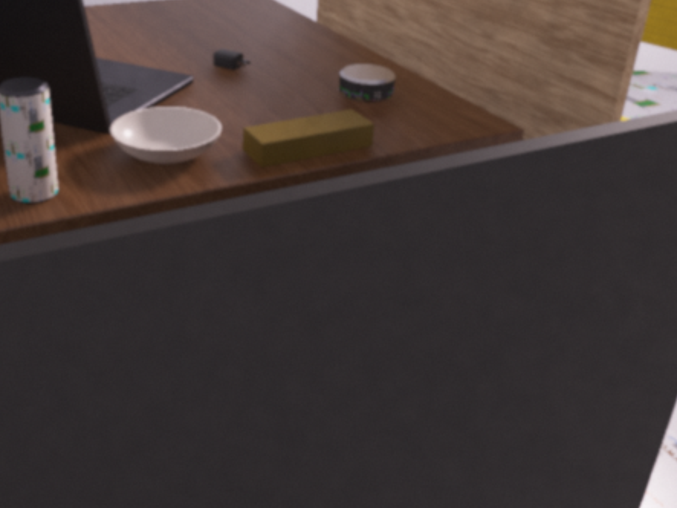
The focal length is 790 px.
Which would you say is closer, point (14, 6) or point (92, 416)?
point (92, 416)

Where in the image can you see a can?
[28,140]

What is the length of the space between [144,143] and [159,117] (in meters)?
0.049

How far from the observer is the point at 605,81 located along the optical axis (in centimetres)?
121.4

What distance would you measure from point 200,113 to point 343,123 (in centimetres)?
18.9

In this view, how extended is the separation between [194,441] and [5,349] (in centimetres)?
19.1

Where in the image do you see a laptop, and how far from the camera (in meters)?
(5, 37), 0.979 meters

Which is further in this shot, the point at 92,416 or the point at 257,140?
the point at 257,140

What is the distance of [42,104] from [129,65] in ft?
1.506

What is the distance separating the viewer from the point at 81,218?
853 millimetres

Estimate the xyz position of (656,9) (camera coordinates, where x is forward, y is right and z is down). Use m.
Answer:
(2.137, 0.837, -0.647)

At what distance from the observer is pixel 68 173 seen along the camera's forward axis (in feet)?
3.053

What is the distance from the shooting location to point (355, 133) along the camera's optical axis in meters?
1.034

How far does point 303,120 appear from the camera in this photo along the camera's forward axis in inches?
40.83

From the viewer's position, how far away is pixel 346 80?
47.00 inches

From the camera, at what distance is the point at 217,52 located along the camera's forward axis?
1284mm

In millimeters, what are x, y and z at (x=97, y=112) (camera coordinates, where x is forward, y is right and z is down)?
(1012, -318, -186)

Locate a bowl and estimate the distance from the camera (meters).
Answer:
[165,133], 1.032 meters

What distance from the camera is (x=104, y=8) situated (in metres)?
1.570
